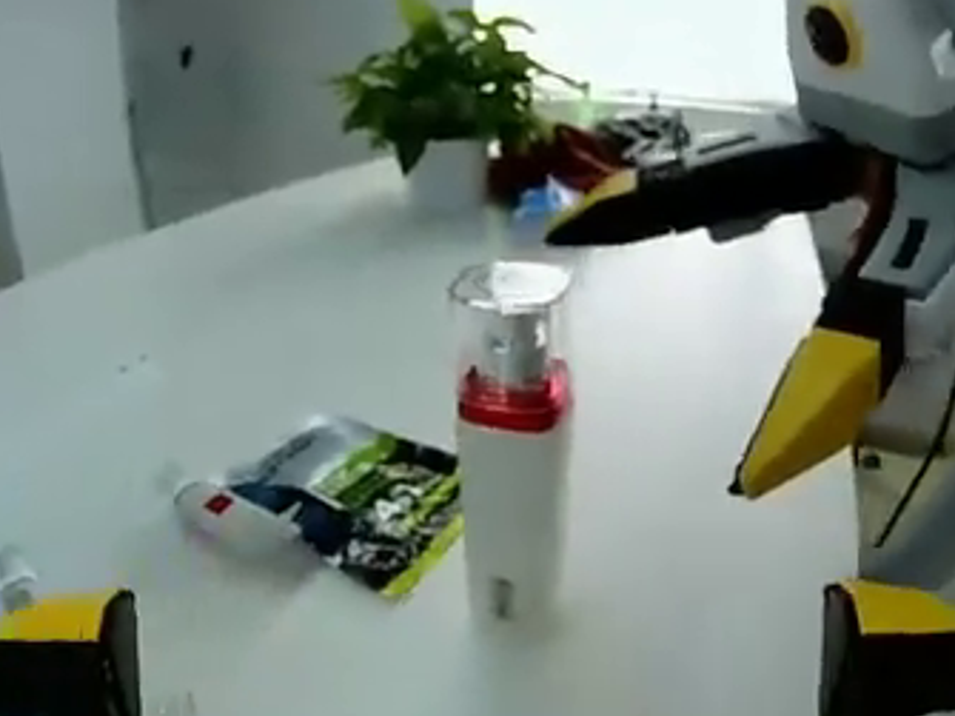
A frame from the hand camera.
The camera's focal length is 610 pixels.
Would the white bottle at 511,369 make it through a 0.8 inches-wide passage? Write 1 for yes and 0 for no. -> 0
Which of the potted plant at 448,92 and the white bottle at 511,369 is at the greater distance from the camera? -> The potted plant
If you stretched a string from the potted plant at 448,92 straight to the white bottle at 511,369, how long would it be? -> 29.9 inches
